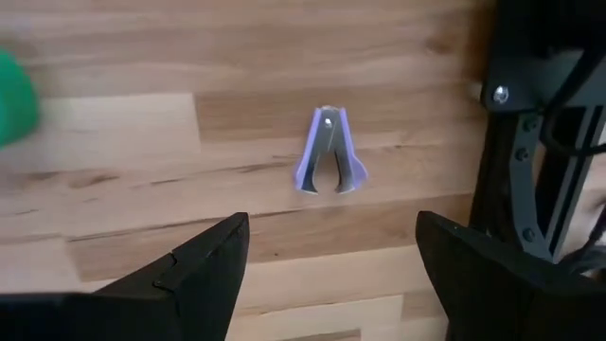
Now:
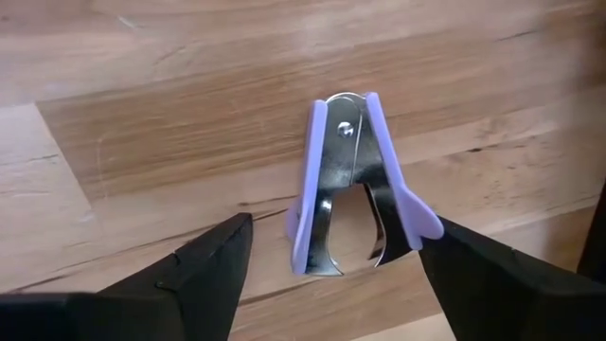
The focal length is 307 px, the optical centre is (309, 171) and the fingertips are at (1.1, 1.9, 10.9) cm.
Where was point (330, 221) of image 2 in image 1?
[317, 170]
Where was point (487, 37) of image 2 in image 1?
[407, 90]
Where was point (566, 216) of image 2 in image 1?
[455, 197]
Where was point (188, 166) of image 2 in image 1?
[251, 132]
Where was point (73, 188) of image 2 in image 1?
[196, 135]
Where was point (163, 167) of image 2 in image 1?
[238, 130]
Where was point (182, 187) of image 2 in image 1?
[246, 142]
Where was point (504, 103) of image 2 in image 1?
[415, 123]
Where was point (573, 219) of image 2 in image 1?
[460, 199]
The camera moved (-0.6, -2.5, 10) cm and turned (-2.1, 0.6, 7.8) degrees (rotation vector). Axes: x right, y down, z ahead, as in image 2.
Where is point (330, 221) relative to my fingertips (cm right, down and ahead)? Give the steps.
Match in image 1: (317, 170)
Lens distortion: small
With the camera's turn undone = (317, 170) rotated by (2.1, -0.6, -7.8) degrees = (313, 158)
Disparity in y = 158 - 221 = -63 px
Pixels from centre = 158 - 171 = -13 px
Depth = (focal length · move down - pixels from centre · move ahead) / disparity = (307 · (-2.5) - (-13) · 10) / (-63) = (-767.5 - (-130)) / (-63) = -637.5 / (-63) = 10.1 cm
Right of the camera = (x - centre x) · depth / focal length = (330 - 309) · 10.1 / 307 = 0.7 cm
Down from the camera = (y - centre y) · depth / focal length = (221 - 171) · 10.1 / 307 = 1.6 cm
From the fingertips = (right, down, depth) - fingertips = (0.7, 1.6, 10.1) - (1.1, 1.9, 10.9) = (-0.4, -0.3, -0.8) cm
Between the fingers? yes
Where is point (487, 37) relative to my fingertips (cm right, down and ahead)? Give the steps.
Match in image 1: (407, 90)
Lens distortion: small
With the camera's turn undone = (407, 90) rotated by (2.1, -0.6, -7.8) degrees = (392, 66)
Disparity in x = 392 - 487 = -95 px
Pixels from centre = 392 - 309 = 83 px
Depth = (focal length · move right - pixels from centre · move ahead) / disparity = (307 · (-0.6) - 83 · 10) / (-95) = (-184.2 - 830) / (-95) = -1014.2 / (-95) = 10.7 cm
Right of the camera = (x - centre x) · depth / focal length = (487 - 309) · 10.7 / 307 = 6.2 cm
Down from the camera = (y - centre y) · depth / focal length = (37 - 171) · 10.7 / 307 = -4.7 cm
From the fingertips = (right, down, depth) - fingertips = (6.2, -4.7, 10.7) - (1.1, 1.9, 10.9) = (5.1, -6.6, -0.2) cm
Between the fingers? no
